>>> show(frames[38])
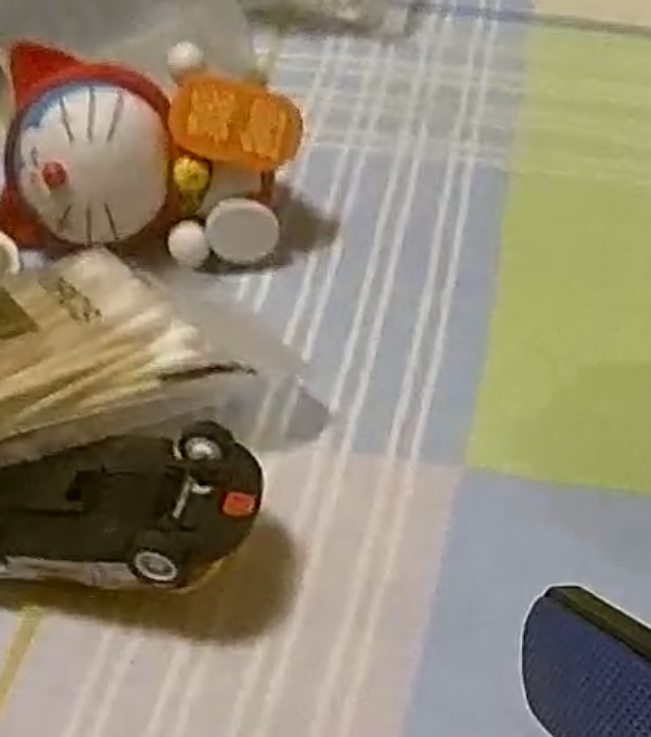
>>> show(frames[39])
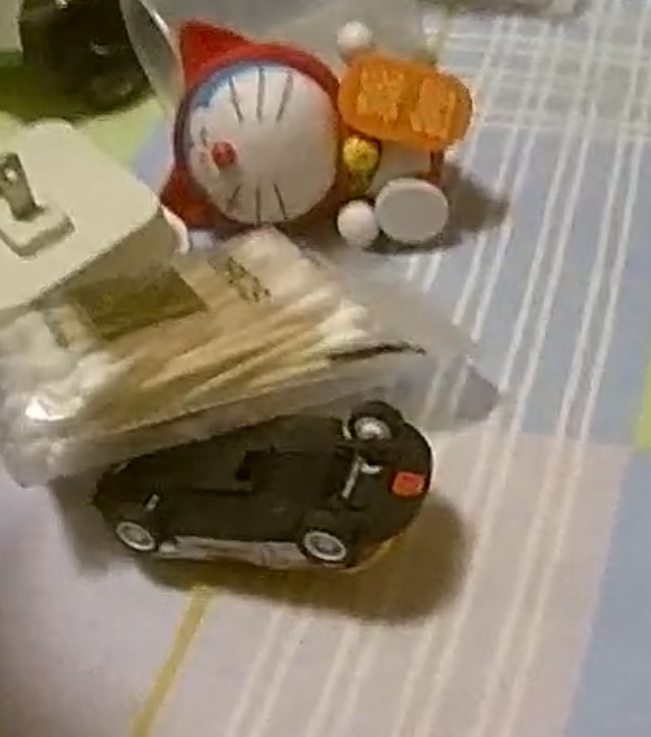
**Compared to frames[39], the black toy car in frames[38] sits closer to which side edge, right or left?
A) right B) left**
B

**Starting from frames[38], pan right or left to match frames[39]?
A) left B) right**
A

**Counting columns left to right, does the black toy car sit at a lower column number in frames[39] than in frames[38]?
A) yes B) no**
B

